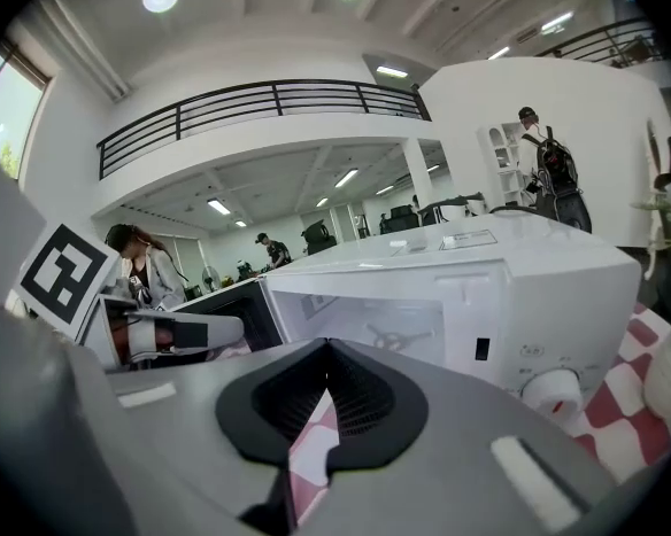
The estimated depth of the point at x=229, y=170 from the camera is 2.03 metres.
The camera's distance to the point at x=224, y=232 is greater than its distance to the point at x=334, y=144 by 1.90 metres.
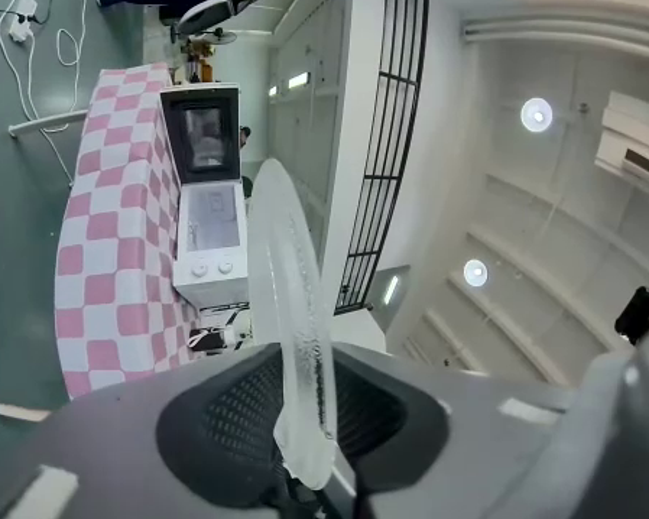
The estimated depth of the point at x=470, y=227 from the camera is 4.38 metres.
The camera's distance to the point at x=314, y=104 is greater than its distance to the point at x=181, y=302 by 2.36 metres.
